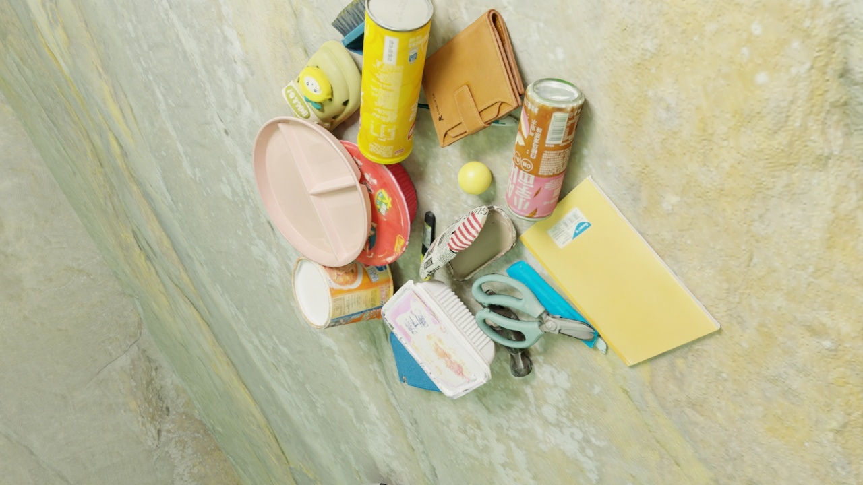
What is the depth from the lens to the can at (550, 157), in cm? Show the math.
Edges: (560, 79), (523, 219)
Physical span parallel to the image plane ~ 15.2 cm
Apparent span = sqrt((560 - 523)**2 + (219 - 79)**2) = 145 px
Focal length ~ 620 px
Distance = focal length * physical span / apparent span = 620 * 15.2 / 145 = 65.0 cm
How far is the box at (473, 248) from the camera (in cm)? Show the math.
Edges: (421, 277), (508, 217)
Physical span parallel to the image plane ~ 13.8 cm
Apparent span = sqrt((508 - 421)**2 + (277 - 217)**2) = 106 px
Distance = focal length * physical span / apparent span = 620 * 13.8 / 106 = 80.7 cm
